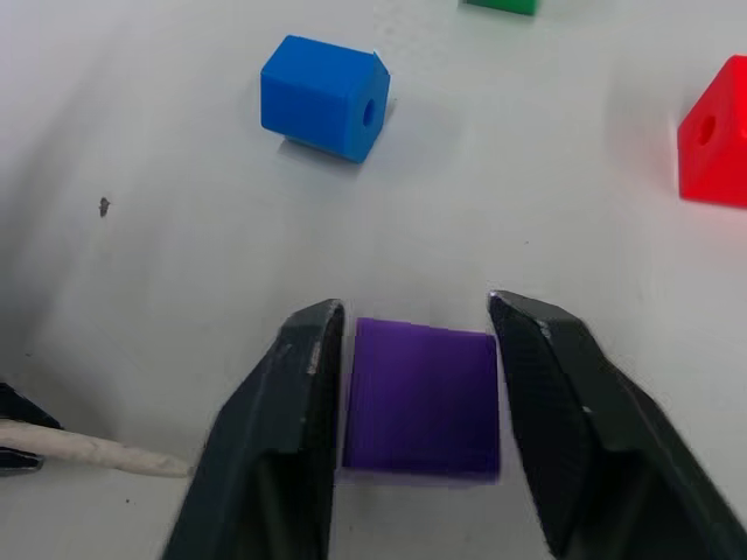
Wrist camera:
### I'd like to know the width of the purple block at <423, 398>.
Approximately 2.9 centimetres.

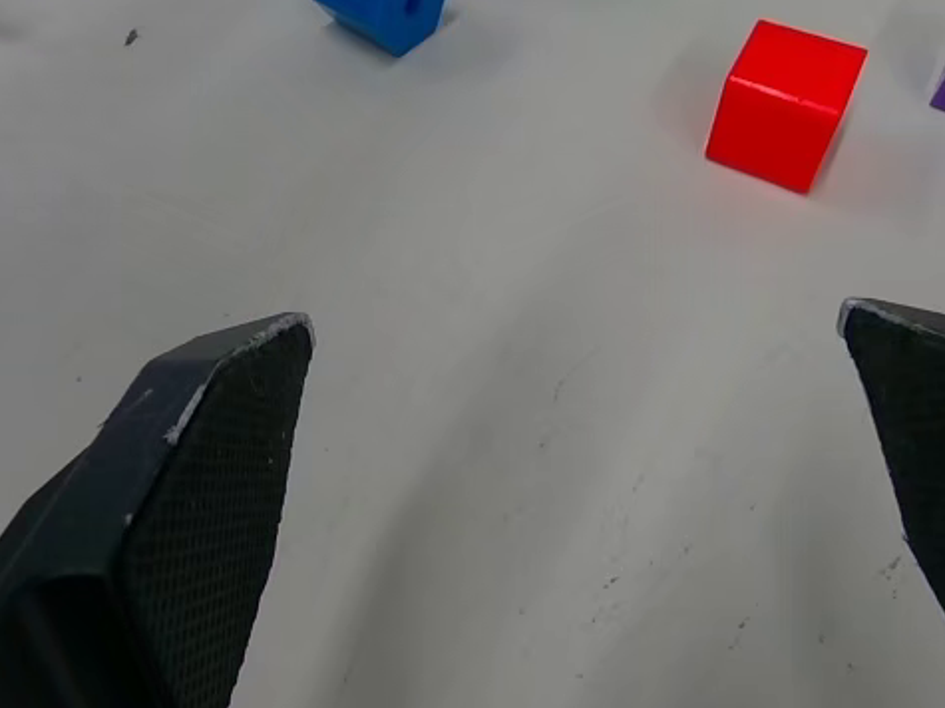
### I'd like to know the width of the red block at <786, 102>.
Approximately 2.9 centimetres.

